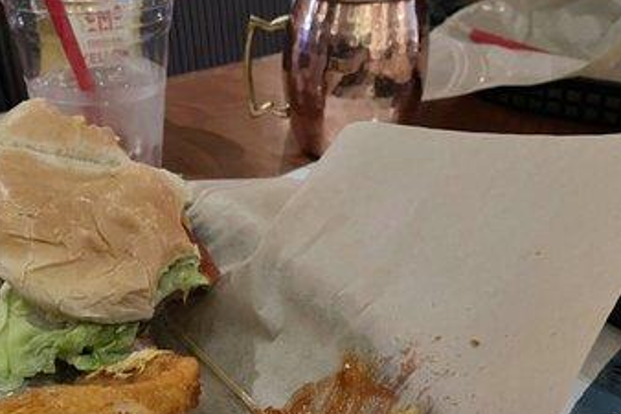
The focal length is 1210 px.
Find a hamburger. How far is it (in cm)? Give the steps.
Position in the image: (74, 243)
Edge pixels: (63, 115), (85, 368)
Apparent size = sqrt((85 - 63)^2 + (368 - 115)^2) = 254 px
Real size ≈ 9.7 cm
Depth = focal length * real size / apparent size = 1210 * 9.7 / 254 = 46.2 cm
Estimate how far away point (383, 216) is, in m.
0.452
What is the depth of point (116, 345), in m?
0.464
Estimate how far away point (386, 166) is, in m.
0.464
